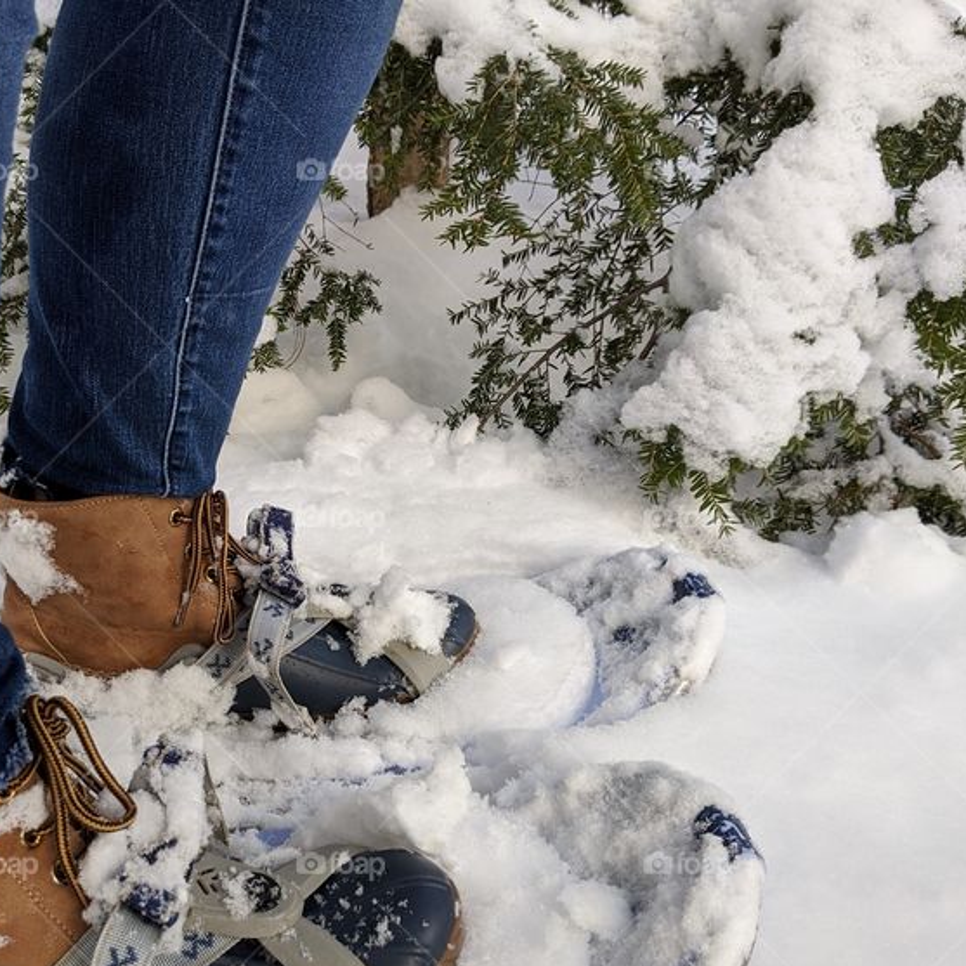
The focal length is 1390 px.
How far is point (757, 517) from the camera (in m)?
1.00
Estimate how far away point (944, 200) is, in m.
0.90
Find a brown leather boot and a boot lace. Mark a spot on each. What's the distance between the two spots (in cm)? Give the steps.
Brown leather boot: pixel (207, 602), depth: about 75.8 cm
Boot lace: pixel (70, 786), depth: about 58.0 cm
Difference in the image plane: about 9.1 cm
Depth difference = 75.8 - 58.0 = 17.8 cm
Straight-line distance = sqrt(difference in the image plane^2 + depth difference^2) = sqrt(9.1^2 + 17.8^2) = 20.0 cm
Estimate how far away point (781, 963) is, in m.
0.64
